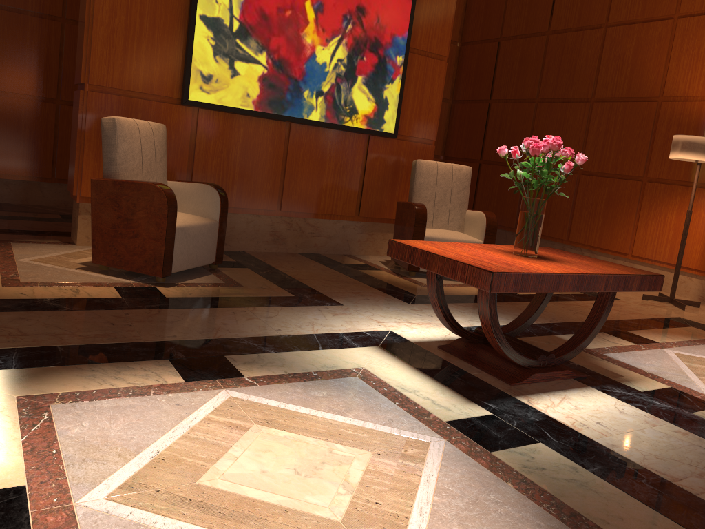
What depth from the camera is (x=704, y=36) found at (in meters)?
5.72

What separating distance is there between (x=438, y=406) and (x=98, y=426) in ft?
3.99

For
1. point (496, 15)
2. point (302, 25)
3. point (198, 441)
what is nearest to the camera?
point (198, 441)

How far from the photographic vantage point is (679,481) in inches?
78.5

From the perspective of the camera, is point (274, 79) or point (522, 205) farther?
point (274, 79)

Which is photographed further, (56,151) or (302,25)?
(56,151)

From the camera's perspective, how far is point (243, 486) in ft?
5.35

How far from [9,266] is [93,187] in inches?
26.4

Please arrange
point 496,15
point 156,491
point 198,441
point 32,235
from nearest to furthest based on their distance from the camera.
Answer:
point 156,491 < point 198,441 < point 32,235 < point 496,15

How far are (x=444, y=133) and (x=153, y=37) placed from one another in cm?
515

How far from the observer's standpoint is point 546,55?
24.0 ft

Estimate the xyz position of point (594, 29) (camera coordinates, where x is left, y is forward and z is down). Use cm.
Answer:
(-269, 678, -234)

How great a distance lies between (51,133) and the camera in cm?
619

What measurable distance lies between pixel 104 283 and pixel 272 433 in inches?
78.8

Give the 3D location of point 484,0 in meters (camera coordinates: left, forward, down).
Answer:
(-1.79, 8.26, -3.25)

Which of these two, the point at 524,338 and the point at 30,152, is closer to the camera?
the point at 524,338

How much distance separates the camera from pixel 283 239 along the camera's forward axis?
5.36m

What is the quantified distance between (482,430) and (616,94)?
5.38 metres

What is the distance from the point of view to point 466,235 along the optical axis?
5.21 m

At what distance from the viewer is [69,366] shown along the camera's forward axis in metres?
2.27

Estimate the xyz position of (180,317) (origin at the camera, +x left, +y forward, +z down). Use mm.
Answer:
(862, 3062, 390)

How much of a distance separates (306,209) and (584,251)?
132 inches

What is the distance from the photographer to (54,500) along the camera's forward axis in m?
1.47
